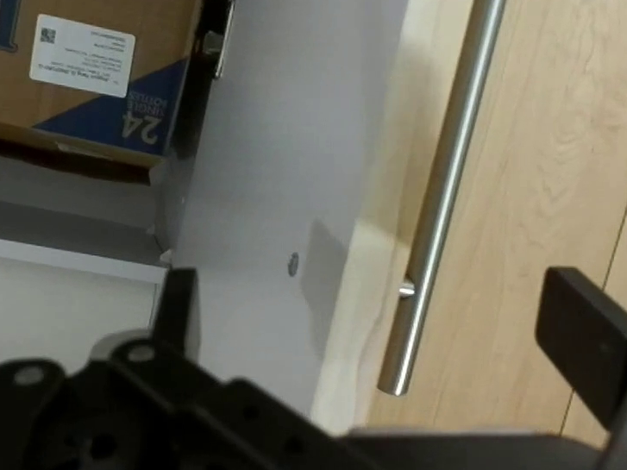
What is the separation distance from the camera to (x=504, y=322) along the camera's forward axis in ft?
2.20

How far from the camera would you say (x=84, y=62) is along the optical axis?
0.50 meters

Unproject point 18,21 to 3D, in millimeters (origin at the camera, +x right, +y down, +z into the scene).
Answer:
(-230, -167, 474)

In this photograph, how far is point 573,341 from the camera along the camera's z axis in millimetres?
151

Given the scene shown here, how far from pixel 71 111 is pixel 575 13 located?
1.572 ft

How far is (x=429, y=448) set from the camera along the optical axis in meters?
0.10

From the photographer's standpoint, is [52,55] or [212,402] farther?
[52,55]

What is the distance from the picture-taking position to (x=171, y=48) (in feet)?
1.70

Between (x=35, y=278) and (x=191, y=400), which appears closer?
(x=191, y=400)

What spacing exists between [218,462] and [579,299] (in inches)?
3.76

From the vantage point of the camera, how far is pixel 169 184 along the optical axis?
68.1 centimetres

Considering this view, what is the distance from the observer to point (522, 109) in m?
0.63

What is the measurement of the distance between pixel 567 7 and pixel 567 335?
0.56 meters

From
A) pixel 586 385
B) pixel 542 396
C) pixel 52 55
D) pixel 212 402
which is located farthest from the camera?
pixel 542 396

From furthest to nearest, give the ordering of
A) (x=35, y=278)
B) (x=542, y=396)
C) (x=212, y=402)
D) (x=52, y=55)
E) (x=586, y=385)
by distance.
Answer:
(x=542, y=396), (x=35, y=278), (x=52, y=55), (x=586, y=385), (x=212, y=402)

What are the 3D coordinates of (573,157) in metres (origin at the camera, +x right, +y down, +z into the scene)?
(0.257, -0.078, 0.658)

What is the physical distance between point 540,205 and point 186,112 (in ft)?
1.20

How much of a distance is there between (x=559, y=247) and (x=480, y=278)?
92 mm

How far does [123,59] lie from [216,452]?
1.563 feet

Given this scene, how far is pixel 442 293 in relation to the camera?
64.4 cm

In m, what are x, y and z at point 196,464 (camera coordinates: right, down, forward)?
(-0.018, 0.034, 0.094)

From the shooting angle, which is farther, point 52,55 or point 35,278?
point 35,278

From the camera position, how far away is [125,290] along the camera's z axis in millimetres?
655
